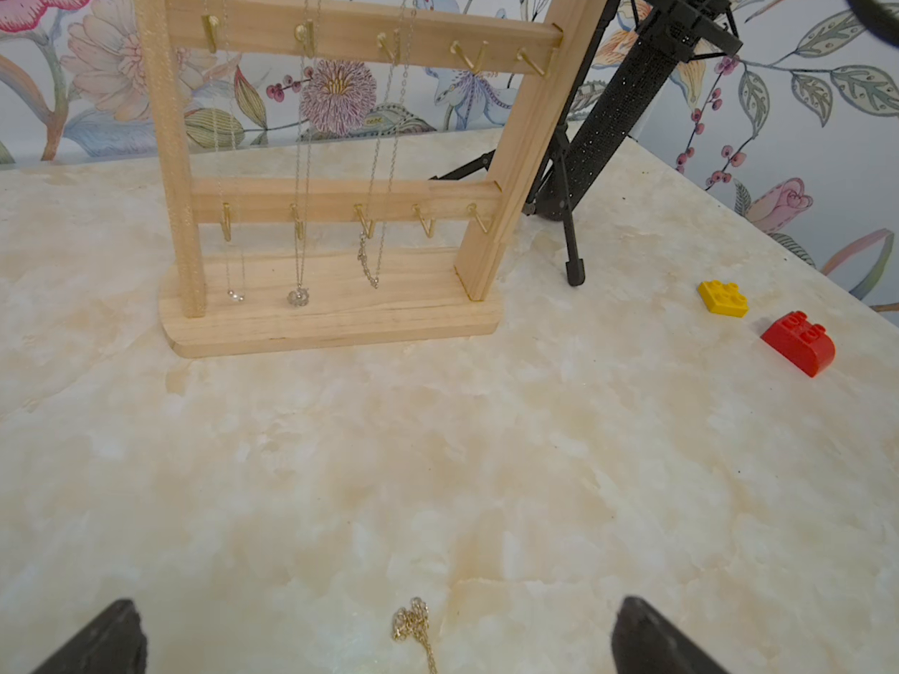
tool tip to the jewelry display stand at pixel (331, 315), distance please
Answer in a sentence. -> Measured at the fingertips, my distance to the jewelry display stand at pixel (331, 315) is 25.9cm.
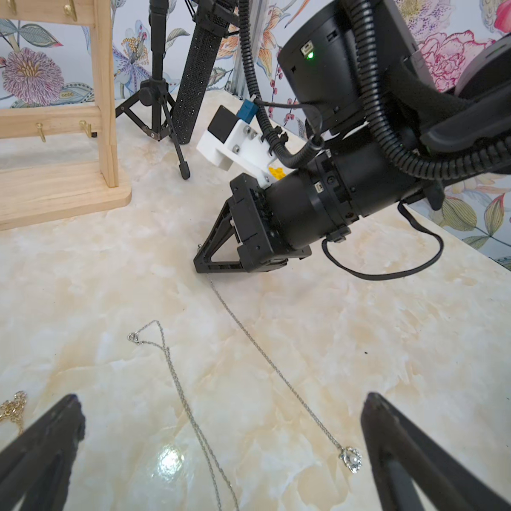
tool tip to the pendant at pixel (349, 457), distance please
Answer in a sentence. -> Measured at the fingertips, my distance to the pendant at pixel (349, 457) is 17.5cm.
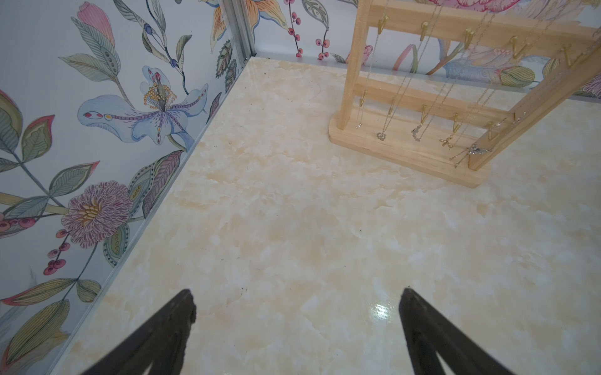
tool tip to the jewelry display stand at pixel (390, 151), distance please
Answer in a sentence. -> Measured at the fingertips, my distance to the jewelry display stand at pixel (390, 151) is 31.4cm.
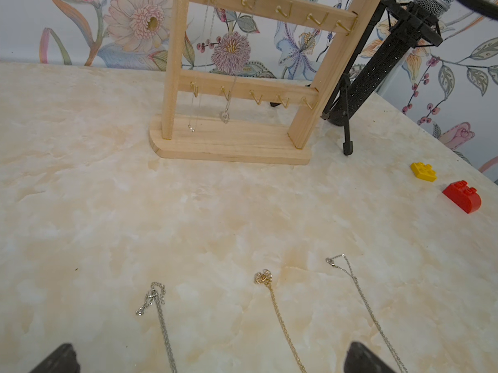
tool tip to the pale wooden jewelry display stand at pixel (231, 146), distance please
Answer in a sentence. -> Measured at the fingertips, my distance to the pale wooden jewelry display stand at pixel (231, 146) is 32.6cm.
